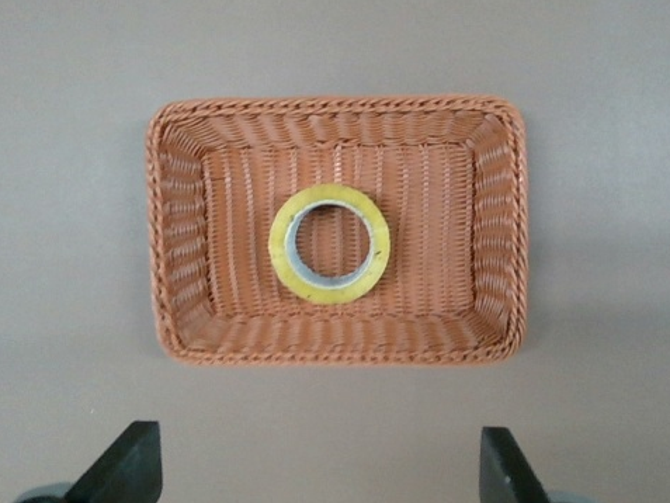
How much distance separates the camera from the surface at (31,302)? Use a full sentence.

The distance from the camera to the surface at (31,302) is 58.3 centimeters.

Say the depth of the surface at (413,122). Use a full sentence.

The camera sees the surface at (413,122) at a depth of 50.6 centimeters.

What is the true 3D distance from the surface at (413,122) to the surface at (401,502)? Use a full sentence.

Taking depth into account, the surface at (413,122) and the surface at (401,502) are 39.1 centimeters apart.

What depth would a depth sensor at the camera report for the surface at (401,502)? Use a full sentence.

The surface at (401,502) sits 57.2 centimeters from the camera.

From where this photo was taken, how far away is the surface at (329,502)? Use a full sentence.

From where the picture was taken, the surface at (329,502) is about 57.8 centimeters away.

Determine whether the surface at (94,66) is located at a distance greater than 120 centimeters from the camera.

no

